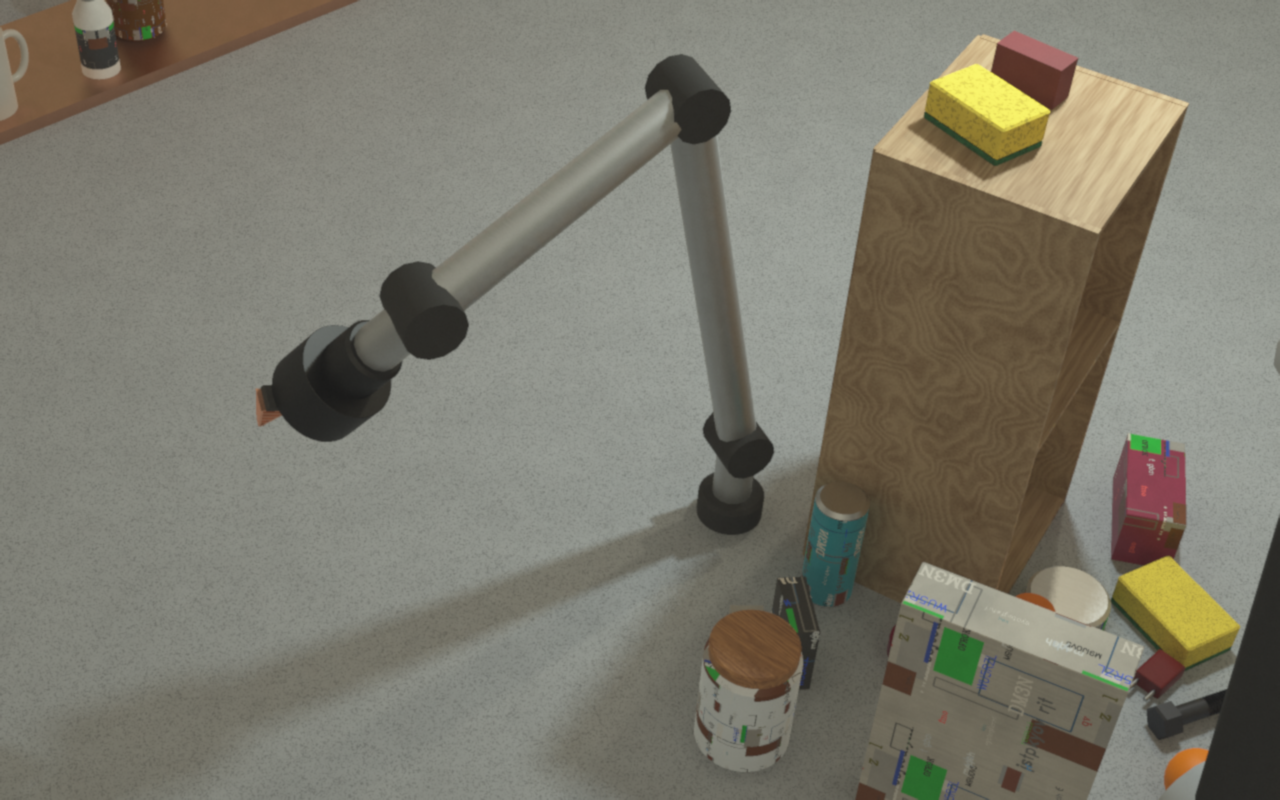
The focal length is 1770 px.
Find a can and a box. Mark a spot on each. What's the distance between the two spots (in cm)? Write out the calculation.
Can: at (835, 542), depth ≈ 172.1 cm
Box: at (1148, 500), depth ≈ 183.1 cm
Offset across the image ≈ 33.7 cm
Depth offset = 183.1 − 172.1 = 11.0 cm
Straight-line distance = √(offset across the image² + depth offset²) = √(33.7² + 11.0²) = 35.4 cm
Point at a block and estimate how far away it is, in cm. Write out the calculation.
Pixel: (1034, 68)
Edge pixels: (995, 54), (1070, 86)
Apparent size = √((1070 − 995)² + (86 − 54)²) = 82 px
Physical size ≈ 7.2 cm
Distance = focal length × physical size / apparent size = 1770 × 7.2 / 82 = 155.4 cm
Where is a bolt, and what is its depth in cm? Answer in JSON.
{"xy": [1182, 714], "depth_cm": 168.3}
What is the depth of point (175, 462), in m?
1.889
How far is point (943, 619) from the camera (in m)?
1.405
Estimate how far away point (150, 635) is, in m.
1.713
